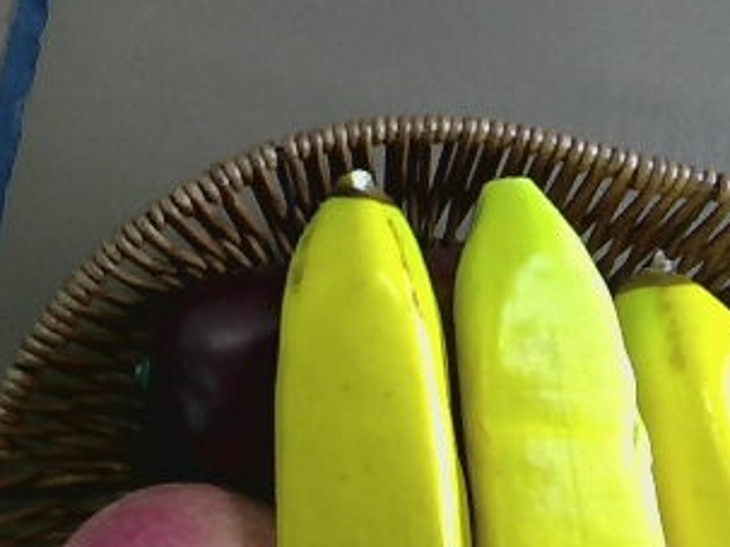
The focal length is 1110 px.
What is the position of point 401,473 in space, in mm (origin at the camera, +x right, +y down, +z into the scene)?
(6, 37, 217)

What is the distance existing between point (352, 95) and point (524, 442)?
0.129 m

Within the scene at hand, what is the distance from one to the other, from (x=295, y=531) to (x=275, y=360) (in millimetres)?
44

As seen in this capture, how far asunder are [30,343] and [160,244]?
3.9 cm

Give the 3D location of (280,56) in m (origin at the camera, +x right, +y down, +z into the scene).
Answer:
(-0.024, -0.061, 0.310)

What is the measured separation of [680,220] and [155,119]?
142 millimetres

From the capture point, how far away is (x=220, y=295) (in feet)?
0.870

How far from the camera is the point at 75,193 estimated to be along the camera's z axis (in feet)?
1.005

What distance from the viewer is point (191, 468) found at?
271mm

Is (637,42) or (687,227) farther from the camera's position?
(637,42)

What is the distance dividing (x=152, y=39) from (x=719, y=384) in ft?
0.560

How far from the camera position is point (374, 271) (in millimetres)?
228

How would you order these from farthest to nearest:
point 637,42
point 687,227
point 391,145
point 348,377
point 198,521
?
point 637,42 → point 687,227 → point 391,145 → point 198,521 → point 348,377

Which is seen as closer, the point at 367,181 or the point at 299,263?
the point at 299,263

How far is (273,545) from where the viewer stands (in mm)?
251

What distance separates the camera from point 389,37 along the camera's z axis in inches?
12.33

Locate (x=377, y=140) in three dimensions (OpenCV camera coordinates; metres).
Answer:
(0.003, -0.032, 0.270)

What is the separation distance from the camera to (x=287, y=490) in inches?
8.93

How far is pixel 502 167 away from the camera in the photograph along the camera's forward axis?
0.283m

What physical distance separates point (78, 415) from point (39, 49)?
0.333ft

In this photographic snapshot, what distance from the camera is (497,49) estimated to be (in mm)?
318

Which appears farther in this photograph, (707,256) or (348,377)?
(707,256)

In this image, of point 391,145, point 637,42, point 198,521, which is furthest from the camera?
point 637,42
